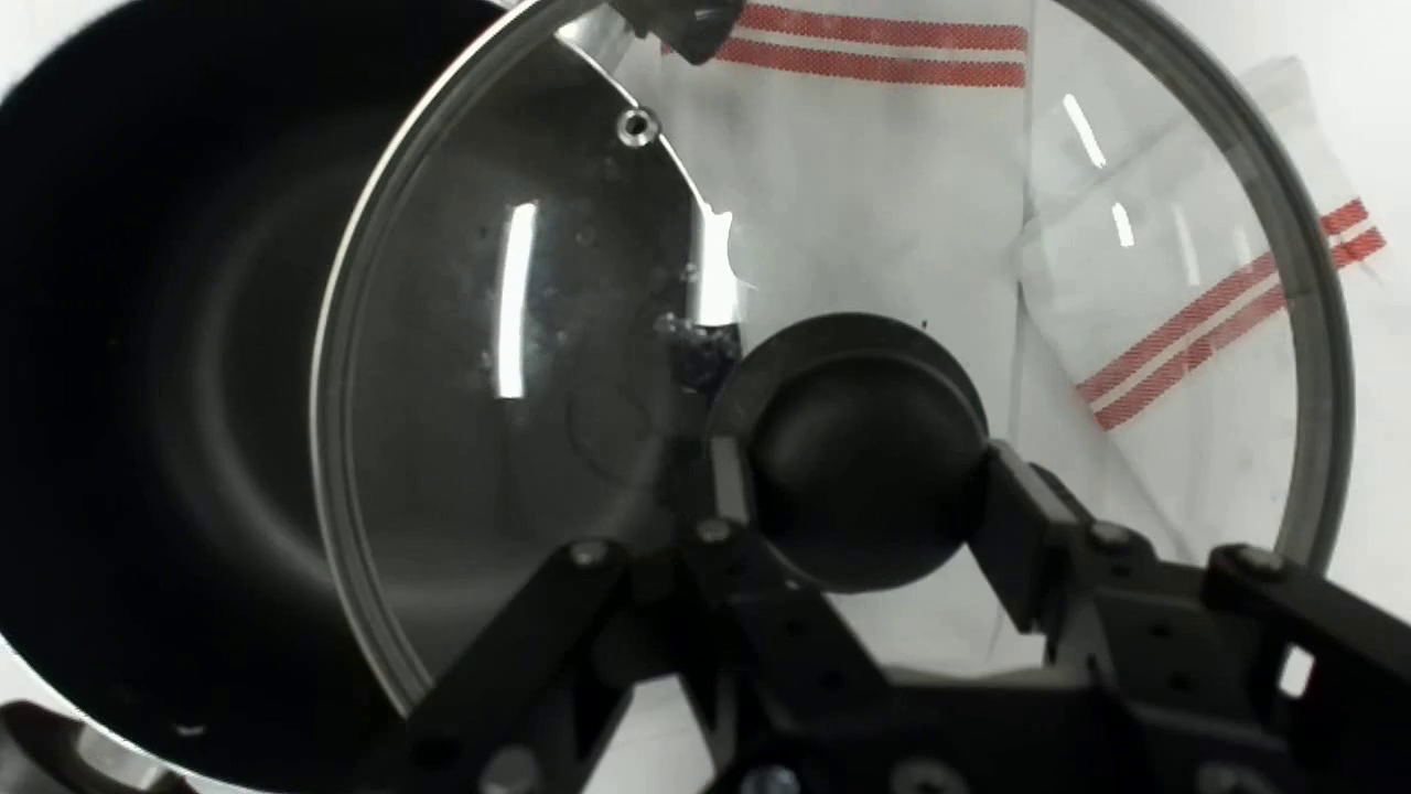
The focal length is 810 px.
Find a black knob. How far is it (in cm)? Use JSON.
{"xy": [859, 435], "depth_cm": 15.3}
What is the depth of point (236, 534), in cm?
33.9
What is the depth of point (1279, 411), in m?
0.353
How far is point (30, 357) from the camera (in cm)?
28.3
